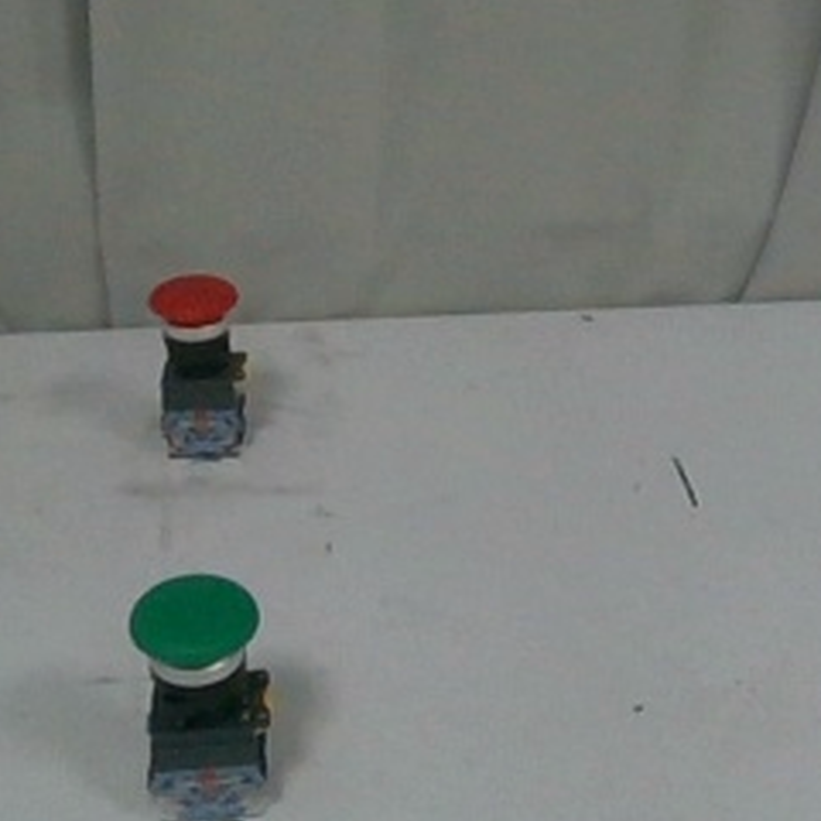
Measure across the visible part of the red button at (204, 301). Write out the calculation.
Real size ≈ 4.0 cm
Opposite edges: (148, 301), (237, 301)
Apparent size = 237 − 148 = 89 px
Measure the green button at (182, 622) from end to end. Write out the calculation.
Real size ≈ 3.9 cm
Opposite edges: (131, 622), (258, 622)
Apparent size = 258 − 131 = 127 px
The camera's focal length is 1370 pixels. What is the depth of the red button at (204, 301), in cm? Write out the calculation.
Distance from the camera = focal length × real size ÷ apparent size = 1370 × 4.0 ÷ 89 = 61.6 cm
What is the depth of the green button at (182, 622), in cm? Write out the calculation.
Distance from the camera = focal length × real size ÷ apparent size = 1370 × 3.9 ÷ 127 = 42.1 cm
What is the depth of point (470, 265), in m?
0.736
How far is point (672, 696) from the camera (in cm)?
50.2
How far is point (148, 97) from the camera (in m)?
0.661
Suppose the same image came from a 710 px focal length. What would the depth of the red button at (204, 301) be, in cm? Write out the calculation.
Distance from the camera = focal length × real size ÷ apparent size = 710 × 4.0 ÷ 89 = 31.9 cm
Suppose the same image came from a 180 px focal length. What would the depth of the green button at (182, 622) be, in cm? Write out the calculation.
Distance from the camera = focal length × real size ÷ apparent size = 180 × 3.9 ÷ 127 = 5.5 cm
